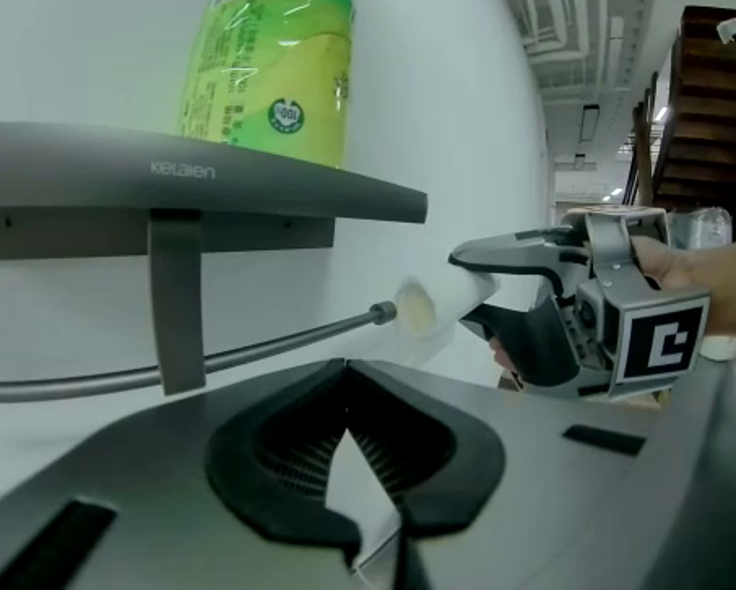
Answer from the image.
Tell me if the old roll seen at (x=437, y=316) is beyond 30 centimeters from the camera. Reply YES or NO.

NO.

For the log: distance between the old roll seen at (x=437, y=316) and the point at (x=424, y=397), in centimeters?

10.2

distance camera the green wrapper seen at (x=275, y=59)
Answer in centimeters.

6.1

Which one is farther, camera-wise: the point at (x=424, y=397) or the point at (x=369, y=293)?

point at (x=369, y=293)

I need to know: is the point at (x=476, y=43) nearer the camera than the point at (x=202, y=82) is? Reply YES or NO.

NO.

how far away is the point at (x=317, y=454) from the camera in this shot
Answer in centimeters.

9.6

